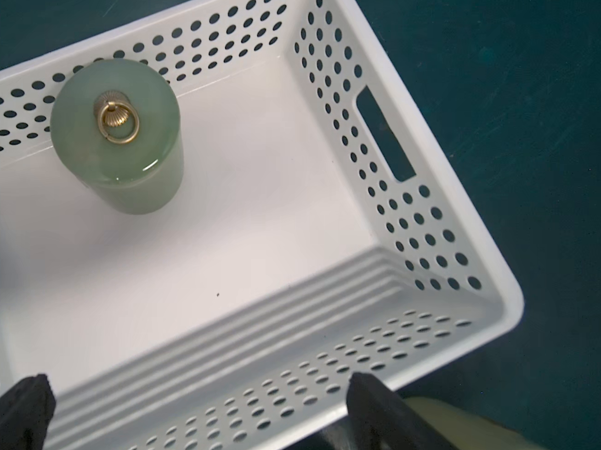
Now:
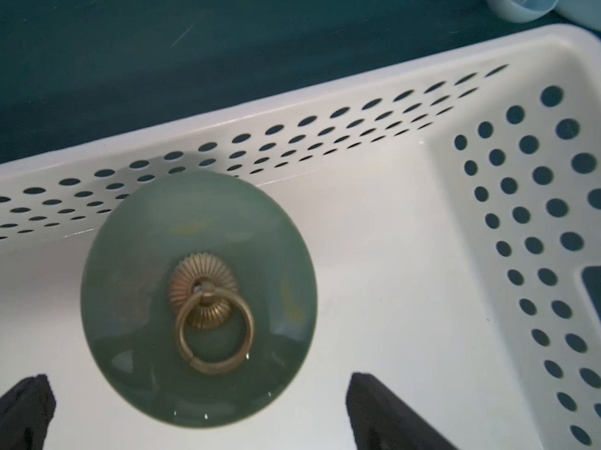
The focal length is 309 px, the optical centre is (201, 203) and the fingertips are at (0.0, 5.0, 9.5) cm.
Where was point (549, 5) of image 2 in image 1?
out of view
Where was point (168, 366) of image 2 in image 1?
[98, 147]
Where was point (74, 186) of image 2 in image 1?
[41, 91]
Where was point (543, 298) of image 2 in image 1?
[347, 129]
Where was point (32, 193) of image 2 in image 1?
[16, 96]
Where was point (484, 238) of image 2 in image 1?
[320, 106]
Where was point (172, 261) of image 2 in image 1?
[95, 99]
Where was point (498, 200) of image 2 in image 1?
[318, 77]
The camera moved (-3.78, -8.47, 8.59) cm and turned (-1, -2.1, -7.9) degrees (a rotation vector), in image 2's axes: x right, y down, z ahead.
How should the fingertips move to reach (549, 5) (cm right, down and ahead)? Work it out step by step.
Match in image 1: out of view, so can't triangulate
Estimated depth ≈ 17.4 cm
Right of the camera ≈ 19.6 cm
Down from the camera ≈ -10.5 cm
Offset = (right, down, depth) − fingertips = (19.6, -10.5, 17.4) − (0.0, 5.0, 9.5) = (19.6, -15.5, 7.9) cm
Between the fingers? no
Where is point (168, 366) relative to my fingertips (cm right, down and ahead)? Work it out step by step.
Match in image 1: (98, 147)
Lens distortion: small
Corrected for the turn = (98, 147) rotated by (1, 2.1, 7.9) degrees = (119, 129)
Disparity in y = 129 − 366 = -237 px
Pixels from centre = 129 − 203 = -74 px
Depth = (focal length × move down − pixels from centre × move ahead) ÷ disparity = (309 × (-8.47) − (-74) × 8.59) ÷ (-237) = (-2617.23 − (-635.66)) ÷ (-237) = -1981.57 ÷ (-237) = 8.4 cm
Right of the camera ≈ -0.9 cm
Down from the camera ≈ 4.1 cm
Offset = (right, down, depth) − fingertips = (-0.9, 4.1, 8.4) − (0.0, 5.0, 9.5) = (-0.9, -0.9, -1.1) cm
Between the fingers? maybe
